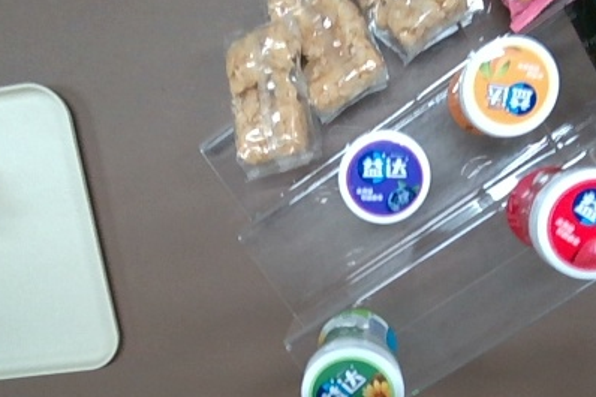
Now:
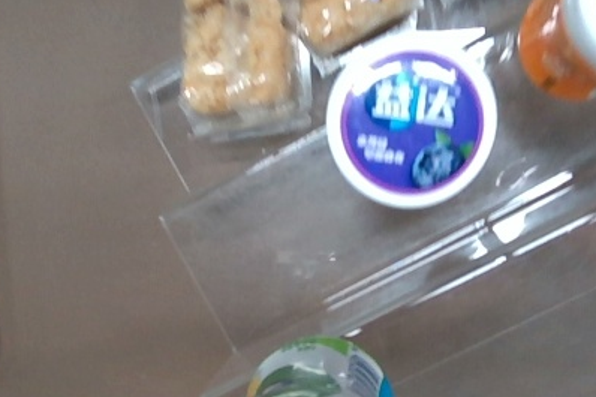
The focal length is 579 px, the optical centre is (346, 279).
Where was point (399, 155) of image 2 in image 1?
[379, 196]
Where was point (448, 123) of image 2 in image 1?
[404, 176]
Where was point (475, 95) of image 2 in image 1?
[416, 159]
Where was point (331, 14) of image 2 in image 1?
[329, 89]
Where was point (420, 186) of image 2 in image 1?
[393, 211]
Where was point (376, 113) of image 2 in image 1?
[364, 175]
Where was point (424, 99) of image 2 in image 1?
[389, 165]
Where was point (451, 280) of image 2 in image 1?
[420, 257]
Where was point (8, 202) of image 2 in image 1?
[121, 236]
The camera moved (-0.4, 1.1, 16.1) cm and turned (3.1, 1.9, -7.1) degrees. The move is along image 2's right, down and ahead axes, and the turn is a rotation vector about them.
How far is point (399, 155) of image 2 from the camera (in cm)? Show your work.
Match in image 1: (379, 196)
Lens distortion: small
Corrected for the turn = (379, 196) rotated by (-3.1, -1.9, 7.1) degrees = (368, 231)
Parallax in y = 231 - 155 = 76 px
Pixels from centre = 231 - 279 = -48 px
Depth = (focal length * move down - pixels from centre * move ahead) / parallax = (579 * 1.1 - (-48) * 16.1) / 76 = (636.9 - (-772.8)) / 76 = 1409.7 / 76 = 18.5 cm
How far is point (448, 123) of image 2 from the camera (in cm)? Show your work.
Match in image 1: (404, 176)
Lens distortion: small
Corrected for the turn = (404, 176) rotated by (-3.1, -1.9, 7.1) degrees = (395, 215)
Parallax in y = 215 - 123 = 92 px
Pixels from centre = 215 - 279 = -64 px
Depth = (focal length * move down - pixels from centre * move ahead) / parallax = (579 * 1.1 - (-64) * 16.1) / 92 = (636.9 - (-1030.4)) / 92 = 1667.3 / 92 = 18.1 cm
